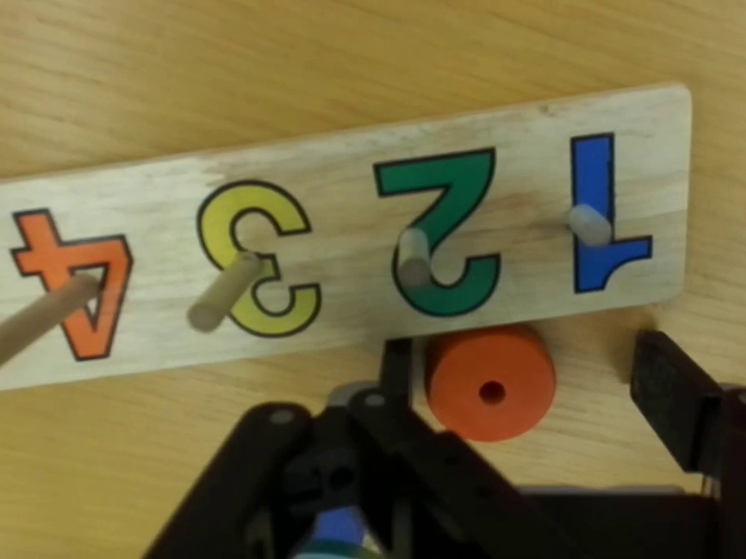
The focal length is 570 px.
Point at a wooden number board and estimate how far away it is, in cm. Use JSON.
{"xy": [346, 234], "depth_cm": 14.1}
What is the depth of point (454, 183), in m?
0.137
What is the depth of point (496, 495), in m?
0.086
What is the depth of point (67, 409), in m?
0.173
